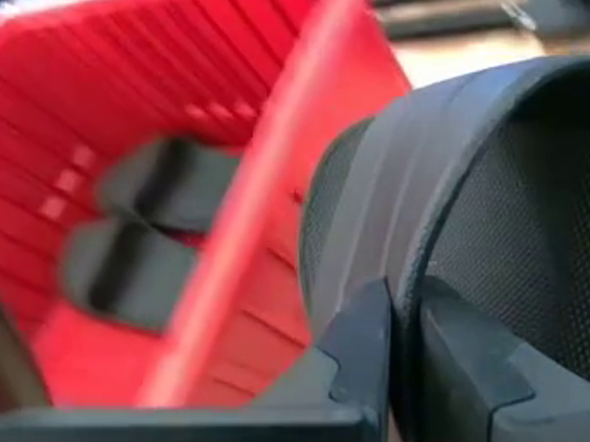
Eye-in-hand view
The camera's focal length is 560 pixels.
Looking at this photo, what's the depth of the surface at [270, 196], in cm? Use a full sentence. In camera coordinates, the surface at [270, 196] has a depth of 24.0 centimeters.
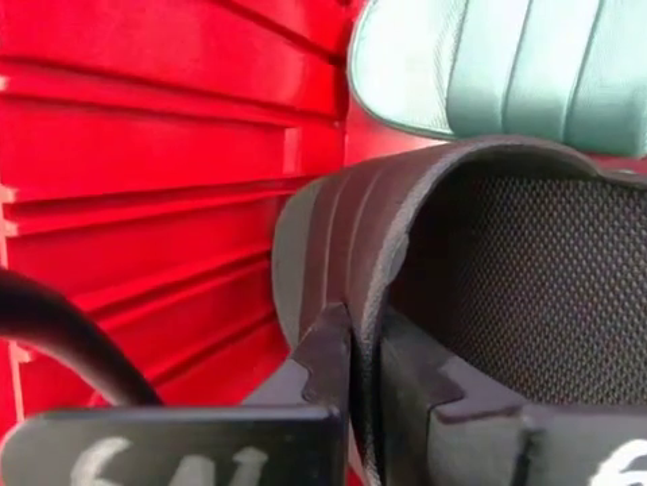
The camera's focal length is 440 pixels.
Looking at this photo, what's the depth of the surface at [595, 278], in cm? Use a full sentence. In camera coordinates, the surface at [595, 278] has a depth of 10.6 centimeters.
